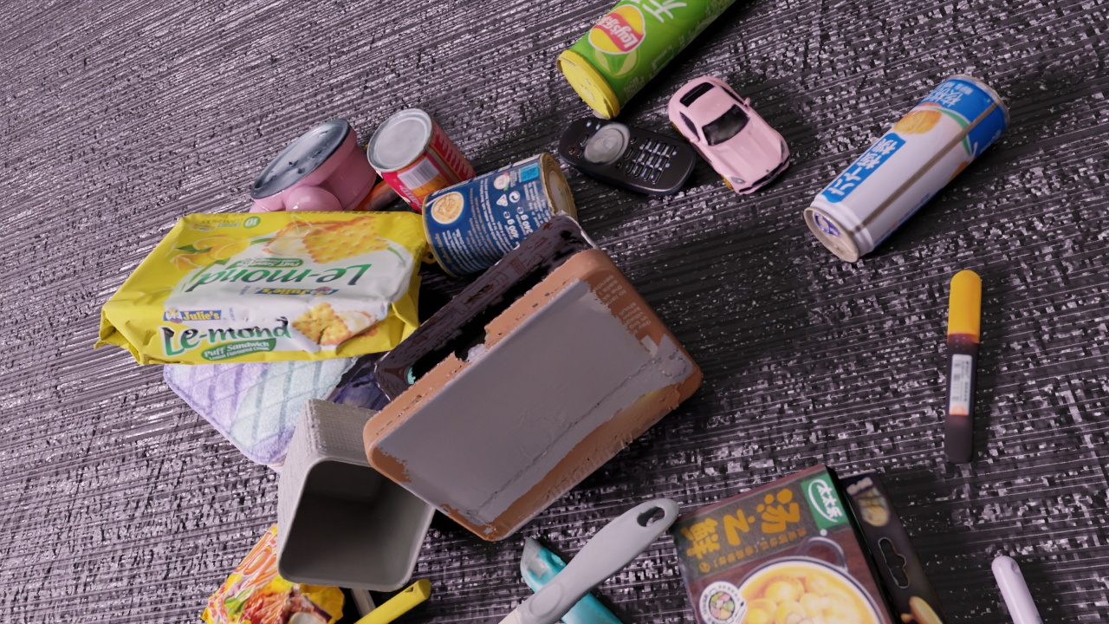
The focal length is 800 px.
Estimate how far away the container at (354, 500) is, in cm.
56.2
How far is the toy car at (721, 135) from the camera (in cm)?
62.9
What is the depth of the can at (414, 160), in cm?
70.7
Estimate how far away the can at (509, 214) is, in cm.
65.7
